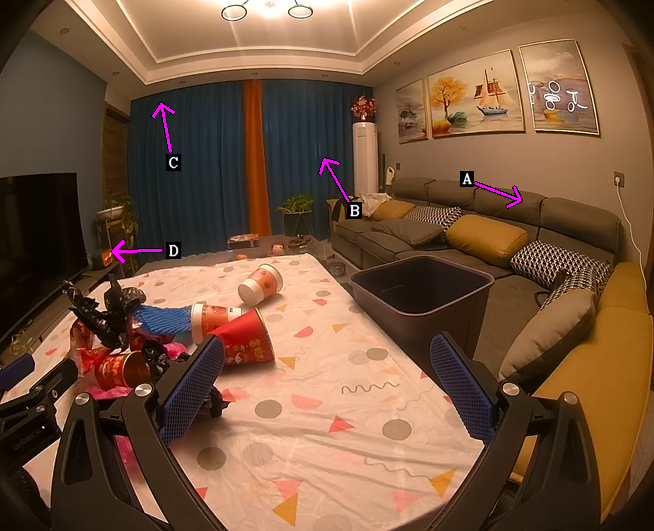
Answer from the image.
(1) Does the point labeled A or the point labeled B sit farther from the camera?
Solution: the point labeled B
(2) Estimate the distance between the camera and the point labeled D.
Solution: 1.75 meters
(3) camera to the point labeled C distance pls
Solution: 2.32 meters
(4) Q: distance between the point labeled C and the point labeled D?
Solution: 2.12 meters
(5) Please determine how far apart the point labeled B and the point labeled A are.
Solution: 2.59 meters
